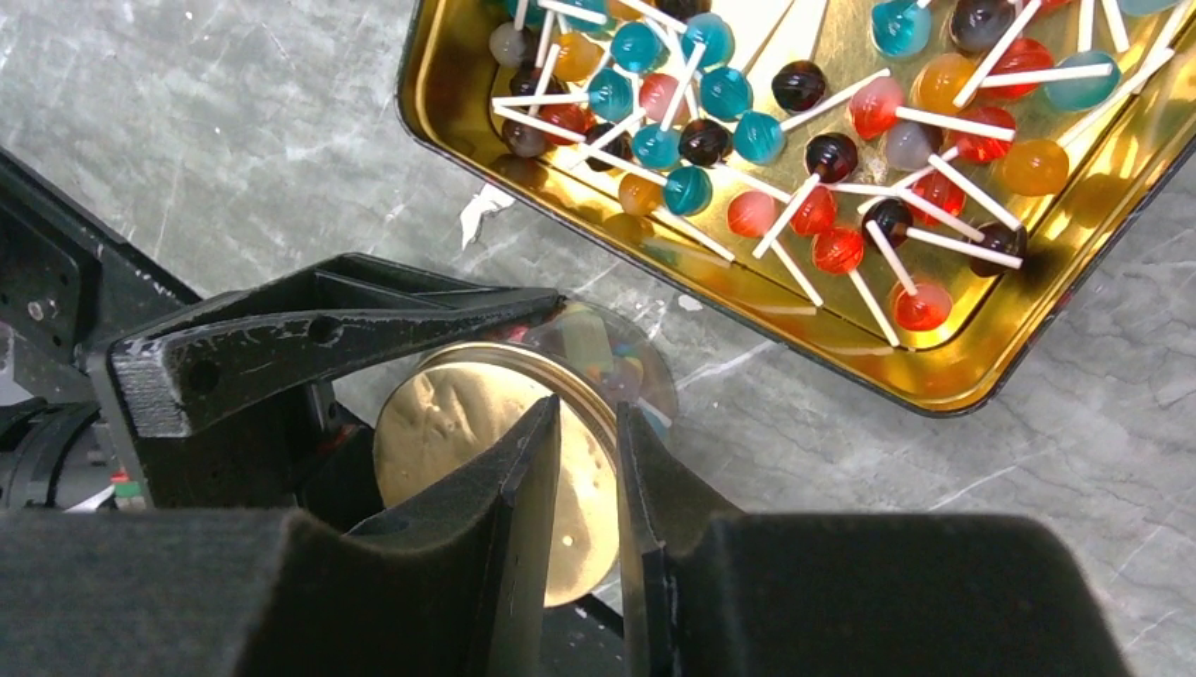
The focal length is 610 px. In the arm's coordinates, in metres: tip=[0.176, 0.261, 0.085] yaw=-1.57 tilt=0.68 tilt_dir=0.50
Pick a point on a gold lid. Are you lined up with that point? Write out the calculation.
Gold lid: at (480, 381)
Spot straight below the gripper: (670, 331)
Gap right in the image ≈ -0.034 m
Gap up in the image ≈ 0.001 m
Image right, in the arm's axes = (cos(yaw), sin(yaw)) = (cos(-1.57), sin(-1.57)) = (0.001, -1.000)
Image up, in the arm's axes = (-sin(yaw), cos(yaw)) = (1.000, 0.001)
Move = gap right * image right + gap up * image up = -0.034 * (0.001, -1.000) + 0.001 * (1.000, 0.001) = (0.001, 0.034) m
Goal = tip + move = (0.176, 0.261) + (0.001, 0.034) = (0.177, 0.295) m
Length of the move = sqrt(0.001^2 + 0.034^2) = 0.034 m
Lined up (within 0.02 m)? 0.034 >= 0.02, so no
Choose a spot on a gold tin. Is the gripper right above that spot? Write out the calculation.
Gold tin: at (944, 373)
Spot straight below the gripper: (670, 331)
Gap right in the image ≈ 0.083 m
Gap up in the image ≈ 0.005 m (as if seen from straight overhead; perspective puts the point's pixel below the landing spot)
Image right, in the arm's axes = (cos(yaw), sin(yaw)) = (cos(-1.57), sin(-1.57)) = (0.001, -1.000)
Image up, in the arm's axes = (-sin(yaw), cos(yaw)) = (1.000, 0.001)
Move = gap right * image right + gap up * image up = 0.083 * (0.001, -1.000) + 0.005 * (1.000, 0.001) = (0.005, -0.083) m
Goal = tip + move = (0.176, 0.261) + (0.005, -0.083) = (0.181, 0.178) m
Length of the move = sqrt(0.005^2 + (-0.083)^2) = 0.083 m
Lined up (within 0.02 m)? 0.083 >= 0.02, so no
